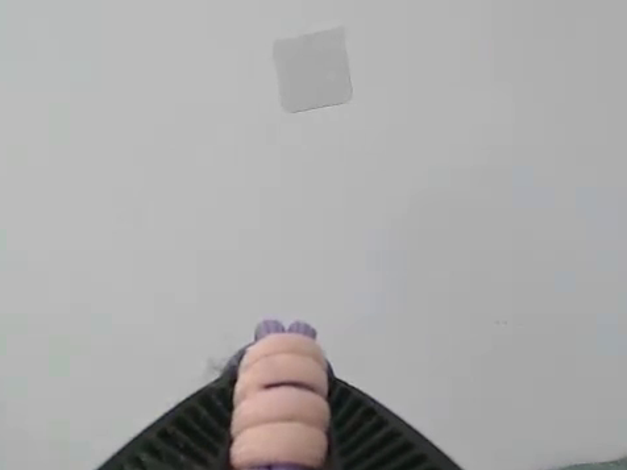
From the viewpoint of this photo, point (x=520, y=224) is 456 millimetres away.
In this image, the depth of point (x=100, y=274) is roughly 500 millimetres.
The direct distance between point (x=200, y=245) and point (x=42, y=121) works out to 164 millimetres.
